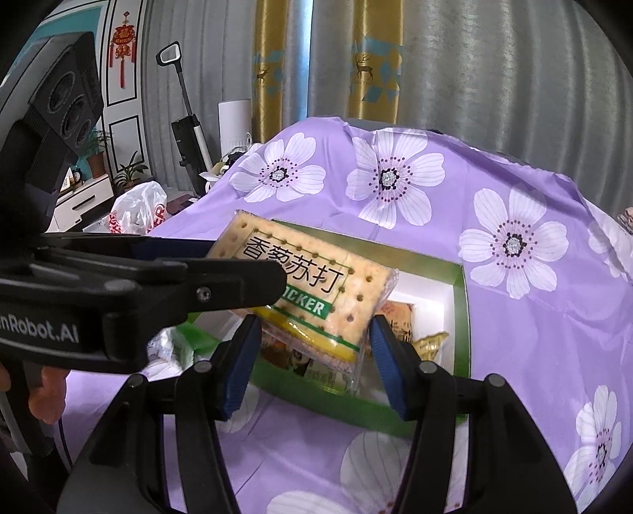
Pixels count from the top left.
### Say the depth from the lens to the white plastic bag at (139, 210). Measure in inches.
It's 25.3 inches away.

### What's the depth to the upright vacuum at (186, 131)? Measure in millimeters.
Roughly 1029 millimeters from the viewpoint.

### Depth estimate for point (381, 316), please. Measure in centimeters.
Point (381, 316) sits about 10.8 centimeters away.

